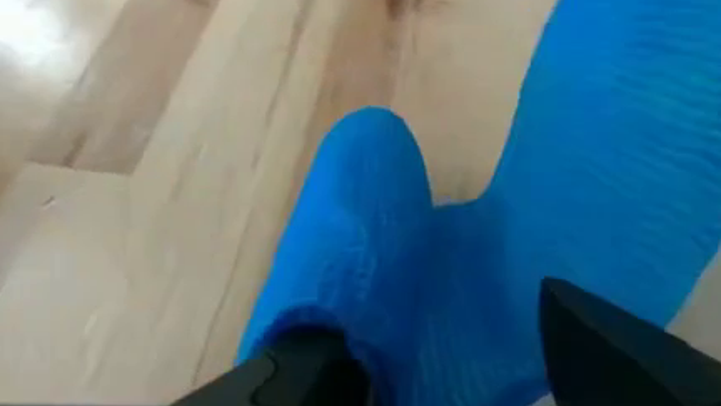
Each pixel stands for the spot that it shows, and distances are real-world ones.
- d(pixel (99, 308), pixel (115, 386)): 27 mm
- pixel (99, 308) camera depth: 177 mm
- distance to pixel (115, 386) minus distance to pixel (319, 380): 97 mm
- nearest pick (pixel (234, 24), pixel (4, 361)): pixel (4, 361)
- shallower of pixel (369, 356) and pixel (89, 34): pixel (369, 356)
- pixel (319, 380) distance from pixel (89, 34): 238 mm
